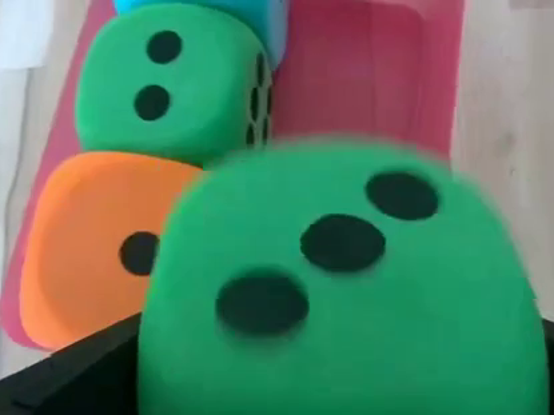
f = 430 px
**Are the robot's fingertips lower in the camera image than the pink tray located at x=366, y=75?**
Yes.

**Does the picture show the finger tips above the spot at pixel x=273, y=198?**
No.

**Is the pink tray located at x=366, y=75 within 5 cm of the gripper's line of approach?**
No.

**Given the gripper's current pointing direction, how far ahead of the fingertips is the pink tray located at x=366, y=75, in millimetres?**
Around 193 mm.

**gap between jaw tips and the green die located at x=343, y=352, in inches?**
Around 1.5 in.

